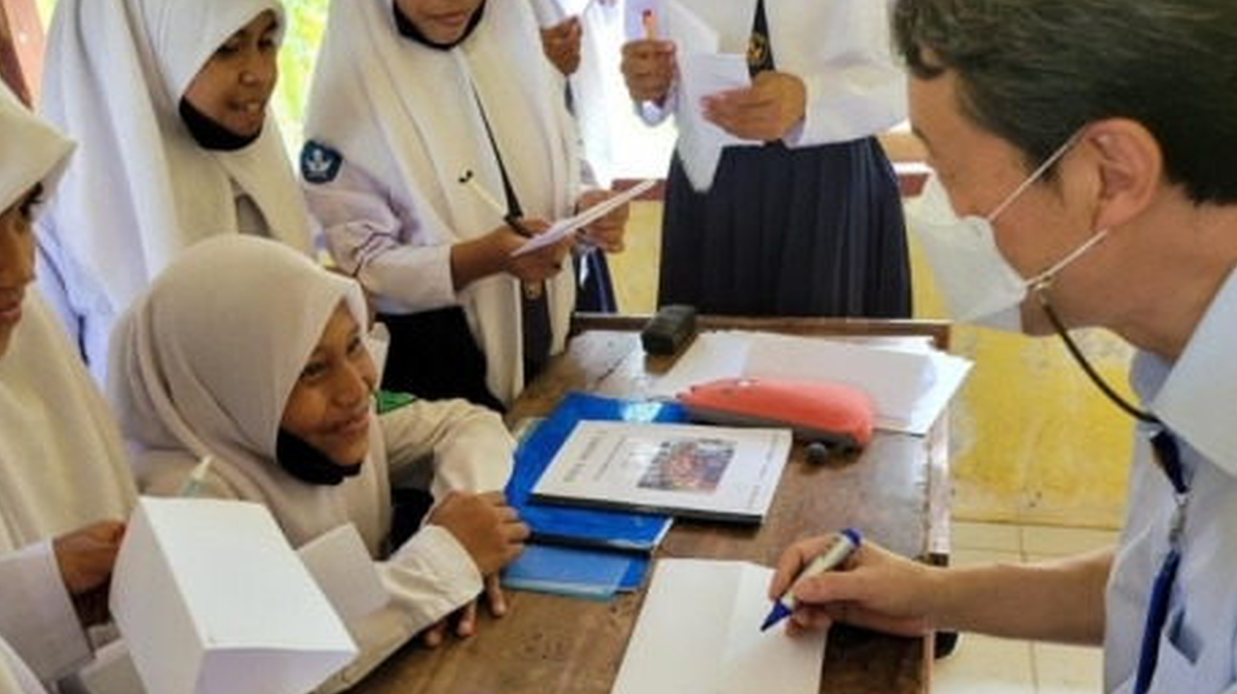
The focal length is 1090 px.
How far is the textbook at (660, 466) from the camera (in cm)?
139.5
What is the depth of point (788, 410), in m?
1.489
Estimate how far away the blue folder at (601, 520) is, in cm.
132.7
